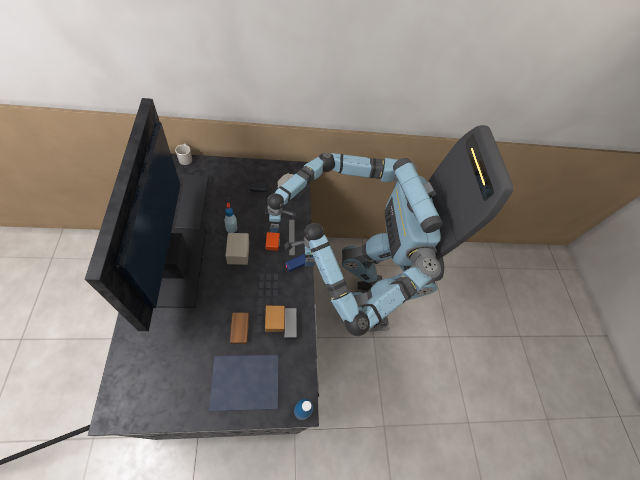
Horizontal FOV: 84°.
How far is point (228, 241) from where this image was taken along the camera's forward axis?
67.25 inches

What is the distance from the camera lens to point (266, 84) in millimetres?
1795

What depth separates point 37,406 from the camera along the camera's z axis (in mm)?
2179

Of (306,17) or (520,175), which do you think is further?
(520,175)

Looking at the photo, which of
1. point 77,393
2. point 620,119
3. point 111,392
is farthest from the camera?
point 77,393

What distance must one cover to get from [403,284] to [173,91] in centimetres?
147.2

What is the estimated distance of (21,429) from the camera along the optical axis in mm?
2111

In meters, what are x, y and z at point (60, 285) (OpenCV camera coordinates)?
(-1.864, 0.327, 2.566)

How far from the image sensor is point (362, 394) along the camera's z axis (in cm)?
246.8

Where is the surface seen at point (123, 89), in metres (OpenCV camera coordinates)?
(-0.982, -0.752, 1.785)

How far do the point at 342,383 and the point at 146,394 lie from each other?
139.5 centimetres

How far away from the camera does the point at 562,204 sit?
9.179 feet

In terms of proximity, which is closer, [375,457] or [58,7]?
[58,7]

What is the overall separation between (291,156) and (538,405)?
2.491 m

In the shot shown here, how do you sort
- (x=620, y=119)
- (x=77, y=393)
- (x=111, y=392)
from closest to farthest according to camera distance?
(x=111, y=392) → (x=620, y=119) → (x=77, y=393)

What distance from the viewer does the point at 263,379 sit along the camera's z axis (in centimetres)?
153.5

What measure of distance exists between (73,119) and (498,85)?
7.379ft

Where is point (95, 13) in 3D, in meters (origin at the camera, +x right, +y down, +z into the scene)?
(-0.928, -0.936, 1.476)

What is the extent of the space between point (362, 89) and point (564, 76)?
3.393 feet

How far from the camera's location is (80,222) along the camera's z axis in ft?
8.952

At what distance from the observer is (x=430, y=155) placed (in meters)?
2.259

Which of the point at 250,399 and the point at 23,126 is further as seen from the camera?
the point at 23,126

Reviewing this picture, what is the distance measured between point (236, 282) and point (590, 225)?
10.112 ft
